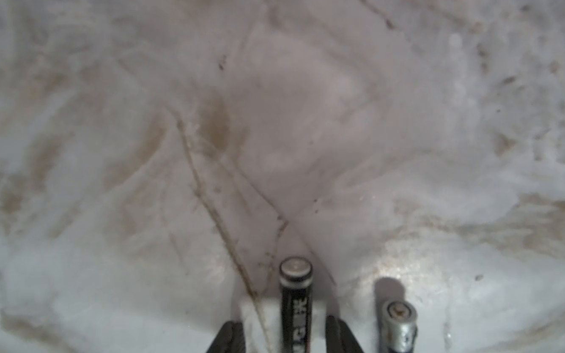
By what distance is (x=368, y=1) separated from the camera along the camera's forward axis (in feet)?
0.214

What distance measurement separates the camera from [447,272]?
0.284 ft

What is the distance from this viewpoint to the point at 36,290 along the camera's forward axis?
0.321 ft

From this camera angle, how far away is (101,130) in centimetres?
7.9

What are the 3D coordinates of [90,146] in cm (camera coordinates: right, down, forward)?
(-5.4, -0.8, 8.0)

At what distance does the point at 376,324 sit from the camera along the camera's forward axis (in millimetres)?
94

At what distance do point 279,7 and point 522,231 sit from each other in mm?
88

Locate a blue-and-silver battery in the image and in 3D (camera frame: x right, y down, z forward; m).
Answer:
(398, 345), at (0.036, 0.049, 0.087)

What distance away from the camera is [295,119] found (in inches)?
2.94

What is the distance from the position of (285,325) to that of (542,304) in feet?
0.265

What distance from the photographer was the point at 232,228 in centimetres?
8.6

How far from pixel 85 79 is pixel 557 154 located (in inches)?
4.90

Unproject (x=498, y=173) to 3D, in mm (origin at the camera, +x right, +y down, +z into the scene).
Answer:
(58, -1, 76)

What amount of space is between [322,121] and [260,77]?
0.062ft

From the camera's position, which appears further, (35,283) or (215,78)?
(35,283)

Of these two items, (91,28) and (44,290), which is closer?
(91,28)

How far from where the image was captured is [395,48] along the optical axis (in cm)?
6.8

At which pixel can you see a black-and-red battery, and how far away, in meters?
(293,318), 0.084 meters
